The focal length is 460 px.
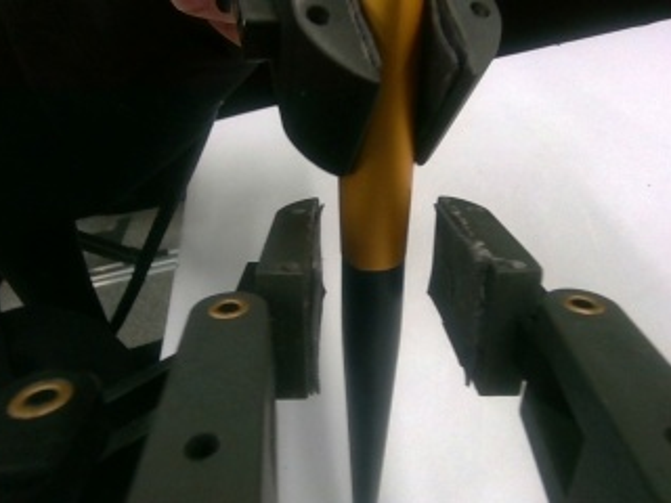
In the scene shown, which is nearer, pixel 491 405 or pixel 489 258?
pixel 489 258

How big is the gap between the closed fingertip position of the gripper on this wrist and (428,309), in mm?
145

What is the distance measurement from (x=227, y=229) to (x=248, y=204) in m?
0.03

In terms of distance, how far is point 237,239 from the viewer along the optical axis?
319mm

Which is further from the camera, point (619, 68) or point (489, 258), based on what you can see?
point (619, 68)

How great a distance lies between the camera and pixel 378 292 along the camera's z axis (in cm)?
9.2

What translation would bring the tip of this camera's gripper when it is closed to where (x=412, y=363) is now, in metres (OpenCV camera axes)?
(0.027, 0.050, 0.115)

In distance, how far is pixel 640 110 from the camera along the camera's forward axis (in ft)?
1.14

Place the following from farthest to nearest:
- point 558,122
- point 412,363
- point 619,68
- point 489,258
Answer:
point 619,68 → point 558,122 → point 412,363 → point 489,258

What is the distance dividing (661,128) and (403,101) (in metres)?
0.35

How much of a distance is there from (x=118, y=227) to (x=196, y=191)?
3.932 ft

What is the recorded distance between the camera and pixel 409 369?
22.5 centimetres

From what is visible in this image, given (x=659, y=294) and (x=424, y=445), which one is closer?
(x=424, y=445)

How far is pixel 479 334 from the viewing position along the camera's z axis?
8.0 cm

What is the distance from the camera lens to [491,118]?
374mm

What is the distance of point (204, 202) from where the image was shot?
35.9 cm

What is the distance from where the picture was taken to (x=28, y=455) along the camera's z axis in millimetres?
48

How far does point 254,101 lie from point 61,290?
0.828 ft

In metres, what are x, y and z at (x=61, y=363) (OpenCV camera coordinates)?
(-0.153, 0.063, 0.257)

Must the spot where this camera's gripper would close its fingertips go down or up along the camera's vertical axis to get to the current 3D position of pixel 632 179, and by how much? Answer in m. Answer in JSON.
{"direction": "up", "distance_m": 0.054}

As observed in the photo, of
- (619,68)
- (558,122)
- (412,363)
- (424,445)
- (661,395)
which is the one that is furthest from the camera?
(619,68)

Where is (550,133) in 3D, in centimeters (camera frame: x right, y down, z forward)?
(16.5, -9.1, 34.5)

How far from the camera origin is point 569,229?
0.892 feet

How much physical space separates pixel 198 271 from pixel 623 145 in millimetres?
310

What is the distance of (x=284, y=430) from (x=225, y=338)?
0.17 metres

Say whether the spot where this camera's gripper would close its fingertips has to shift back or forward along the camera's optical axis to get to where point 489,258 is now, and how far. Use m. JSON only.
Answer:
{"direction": "back", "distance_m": 0.034}

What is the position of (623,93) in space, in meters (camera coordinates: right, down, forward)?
(0.237, -0.130, 0.366)
